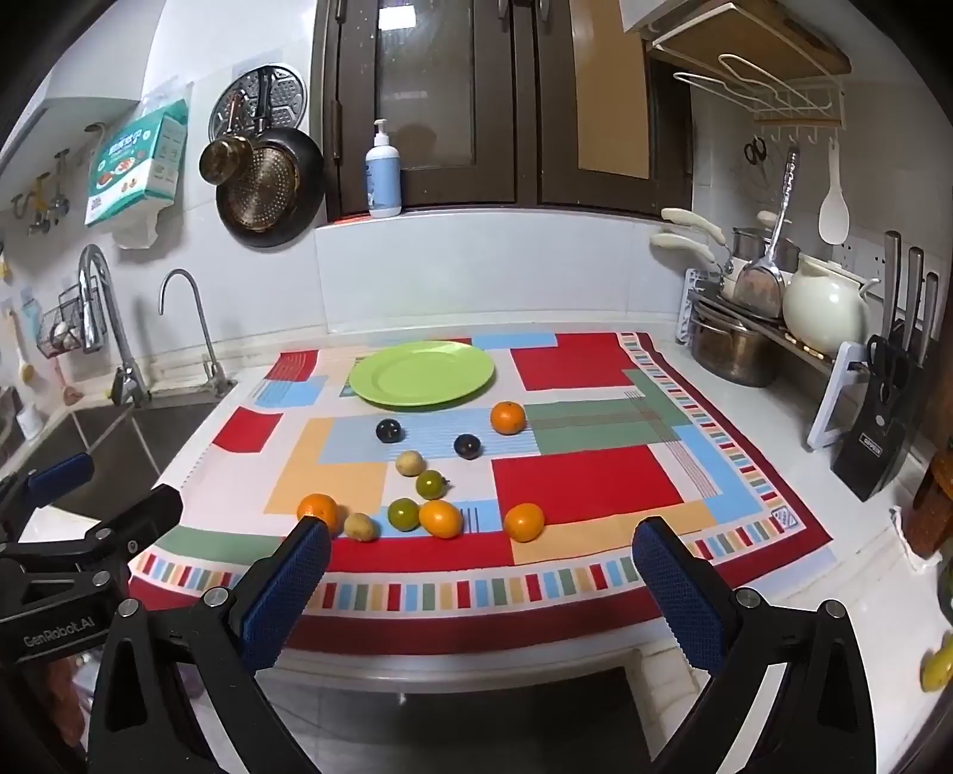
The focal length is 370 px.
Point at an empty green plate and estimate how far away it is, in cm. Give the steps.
Position in the image: (421, 373)
Edges: (348, 377), (495, 371)
Size in the image = sqrt((495 - 348)^2 + (377 - 371)^2) = 147 px
Real size ≈ 22.3 cm
Depth = focal length * real size / size in the image = 370 * 22.3 / 147 = 56.1 cm
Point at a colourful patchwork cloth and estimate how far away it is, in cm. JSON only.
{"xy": [589, 470], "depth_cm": 37.3}
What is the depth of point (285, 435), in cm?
43.5
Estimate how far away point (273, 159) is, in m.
0.425
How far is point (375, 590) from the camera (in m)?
0.253
